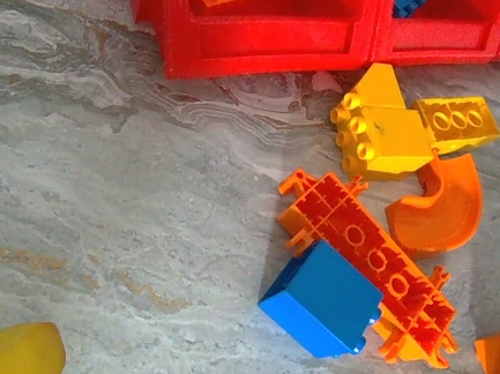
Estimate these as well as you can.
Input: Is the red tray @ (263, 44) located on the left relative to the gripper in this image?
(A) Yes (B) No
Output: A
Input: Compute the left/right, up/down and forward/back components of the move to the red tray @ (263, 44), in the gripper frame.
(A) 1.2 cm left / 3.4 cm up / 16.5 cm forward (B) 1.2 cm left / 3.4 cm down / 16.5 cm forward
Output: A
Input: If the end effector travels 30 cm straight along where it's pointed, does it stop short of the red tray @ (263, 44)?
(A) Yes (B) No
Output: B
